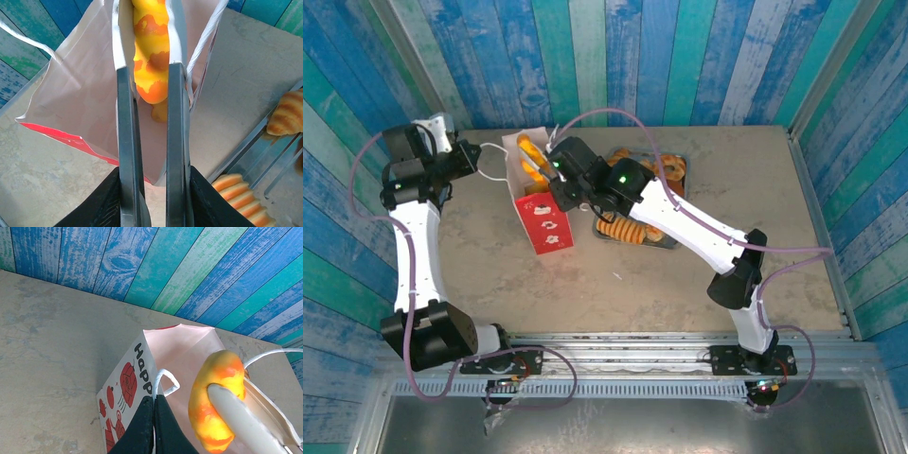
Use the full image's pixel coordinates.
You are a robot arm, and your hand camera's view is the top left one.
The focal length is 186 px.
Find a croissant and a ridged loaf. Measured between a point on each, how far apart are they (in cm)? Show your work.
Croissant: pixel (286, 118), depth ≈ 33.4 cm
Ridged loaf: pixel (241, 196), depth ≈ 29.0 cm
Gap across the image ≈ 16.0 cm
Depth gap = 33.4 − 29.0 = 4.4 cm
Total distance = √(gap across the image² + depth gap²) = √(16.0² + 4.4²) = 16.6 cm
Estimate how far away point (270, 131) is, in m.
0.350
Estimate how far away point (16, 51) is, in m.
0.458
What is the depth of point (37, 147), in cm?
40.7
